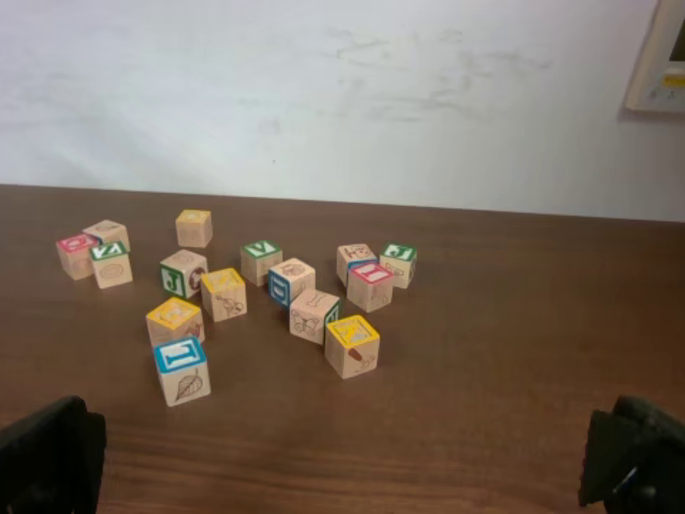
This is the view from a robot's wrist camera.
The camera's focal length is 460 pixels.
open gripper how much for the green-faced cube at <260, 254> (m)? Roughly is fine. My estimate is 0.04 meters.
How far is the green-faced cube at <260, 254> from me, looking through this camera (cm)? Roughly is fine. That's 43 centimeters.
